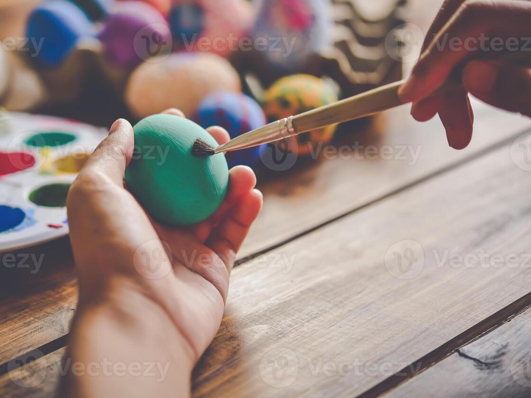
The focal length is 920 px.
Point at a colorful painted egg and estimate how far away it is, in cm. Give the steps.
Position in the image: (179, 83)
Edge pixels: (125, 95), (234, 70)
Size in pixels = √((234 - 125)² + (95 - 70)²) = 112 px
Actual size ≈ 6.8 cm
Depth = focal length · actual size / size in pixels = 920 · 6.8 / 112 = 55.9 cm
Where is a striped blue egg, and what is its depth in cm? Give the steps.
Position in the image: (233, 121)
Edge pixels: (213, 93), (259, 158)
Size in pixels = √((259 - 213)² + (158 - 93)²) = 80 px
Actual size ≈ 4.6 cm
Depth = focal length · actual size / size in pixels = 920 · 4.6 / 80 = 52.9 cm
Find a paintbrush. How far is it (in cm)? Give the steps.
Position in the image: (310, 121)
Edge pixels: (193, 154), (404, 81)
Size in pixels = √((404 - 193)² + (154 - 81)²) = 223 px
Actual size ≈ 9.8 cm
Depth = focal length · actual size / size in pixels = 920 · 9.8 / 223 = 40.4 cm
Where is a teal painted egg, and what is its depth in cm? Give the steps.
Position in the image: (174, 171)
Edge pixels: (146, 118), (202, 219)
Size in pixels = √((202 - 146)² + (219 - 118)²) = 115 px
Actual size ≈ 5.4 cm
Depth = focal length · actual size / size in pixels = 920 · 5.4 / 115 = 43.2 cm
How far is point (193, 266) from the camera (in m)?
0.42
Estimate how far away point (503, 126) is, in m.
0.58
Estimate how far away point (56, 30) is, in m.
0.64
